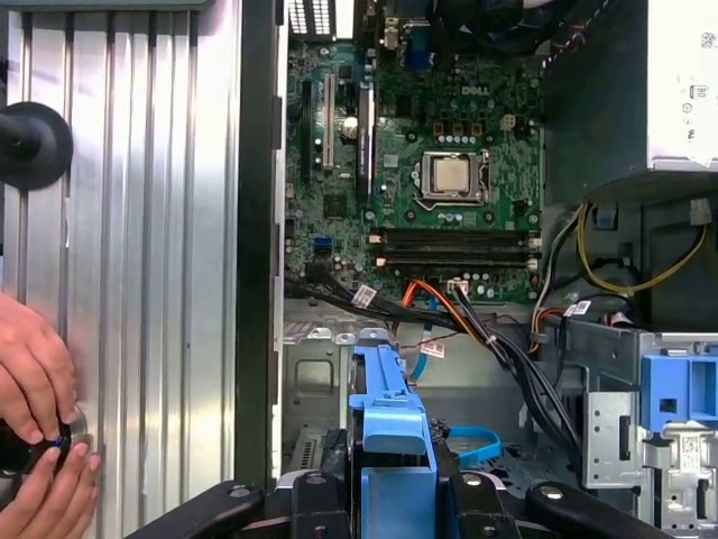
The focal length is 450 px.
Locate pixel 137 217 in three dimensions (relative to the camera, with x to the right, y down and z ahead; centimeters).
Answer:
(-21.5, -5.7, 43.2)

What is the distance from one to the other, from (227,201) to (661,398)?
15.06 inches

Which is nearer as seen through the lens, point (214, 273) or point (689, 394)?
point (689, 394)

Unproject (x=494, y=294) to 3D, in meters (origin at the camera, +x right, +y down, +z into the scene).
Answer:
(0.128, 0.018, 0.416)

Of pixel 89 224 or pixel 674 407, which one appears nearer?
pixel 674 407

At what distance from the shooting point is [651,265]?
0.42 meters

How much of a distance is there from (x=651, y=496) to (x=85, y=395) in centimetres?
48.0

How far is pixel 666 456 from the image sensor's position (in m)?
0.28

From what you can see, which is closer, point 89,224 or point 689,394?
point 689,394

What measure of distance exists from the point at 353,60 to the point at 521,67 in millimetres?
160

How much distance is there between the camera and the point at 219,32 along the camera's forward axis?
0.43 meters

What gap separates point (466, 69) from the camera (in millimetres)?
422

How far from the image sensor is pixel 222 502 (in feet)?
0.34

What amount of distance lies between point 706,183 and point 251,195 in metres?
0.32

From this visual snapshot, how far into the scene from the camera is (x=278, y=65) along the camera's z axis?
0.877ft

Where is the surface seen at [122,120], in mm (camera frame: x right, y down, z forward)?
(-229, -151, 431)

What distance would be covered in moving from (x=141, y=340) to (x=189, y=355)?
0.05m

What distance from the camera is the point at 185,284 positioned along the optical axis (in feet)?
1.42

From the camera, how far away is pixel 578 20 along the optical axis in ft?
1.19

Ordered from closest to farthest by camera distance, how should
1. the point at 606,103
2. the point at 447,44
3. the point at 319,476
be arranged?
the point at 319,476
the point at 606,103
the point at 447,44

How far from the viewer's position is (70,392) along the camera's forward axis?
0.41m

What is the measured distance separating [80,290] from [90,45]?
0.24 meters

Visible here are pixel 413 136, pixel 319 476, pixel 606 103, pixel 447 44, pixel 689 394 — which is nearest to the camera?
pixel 319 476
